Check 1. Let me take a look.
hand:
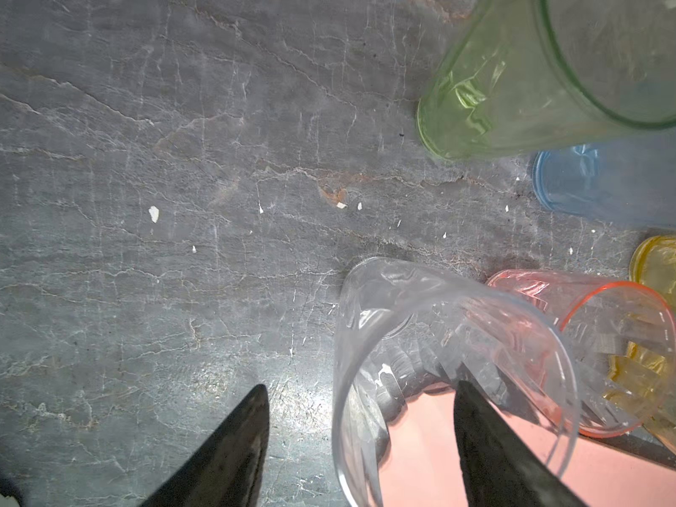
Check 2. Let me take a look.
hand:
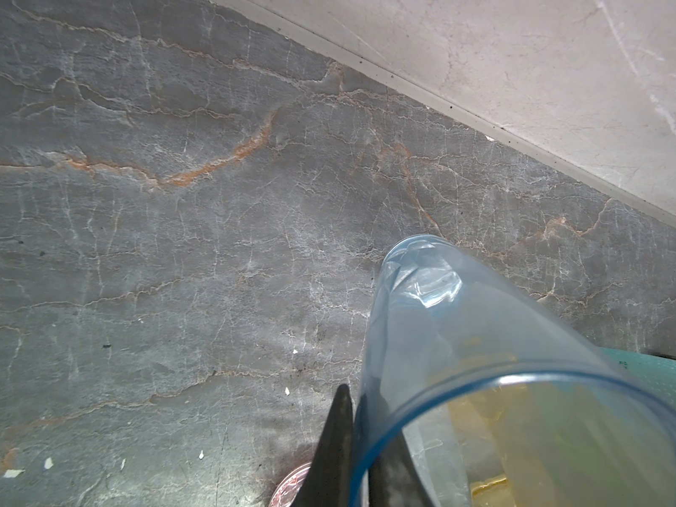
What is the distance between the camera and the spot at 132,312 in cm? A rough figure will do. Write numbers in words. eighteen centimetres
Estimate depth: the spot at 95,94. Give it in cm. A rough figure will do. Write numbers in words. seventeen centimetres
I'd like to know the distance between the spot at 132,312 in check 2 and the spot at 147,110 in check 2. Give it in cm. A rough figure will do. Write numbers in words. eleven centimetres
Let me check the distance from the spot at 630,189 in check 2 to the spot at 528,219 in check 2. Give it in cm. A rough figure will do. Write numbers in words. fifteen centimetres
